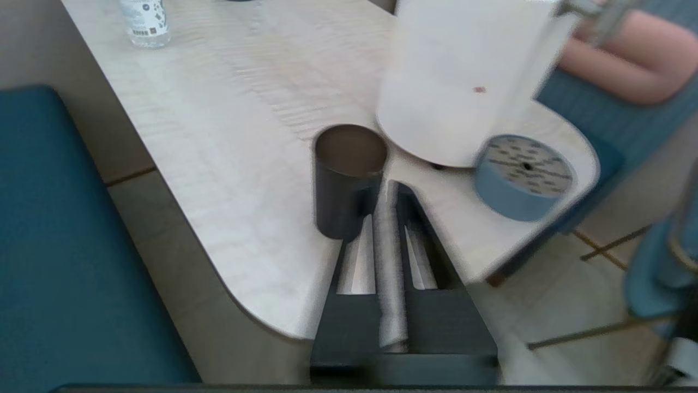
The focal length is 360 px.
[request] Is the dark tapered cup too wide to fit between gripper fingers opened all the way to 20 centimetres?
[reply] No.
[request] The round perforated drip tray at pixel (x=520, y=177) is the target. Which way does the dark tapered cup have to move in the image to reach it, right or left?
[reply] right
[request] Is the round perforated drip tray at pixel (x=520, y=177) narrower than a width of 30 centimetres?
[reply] Yes.
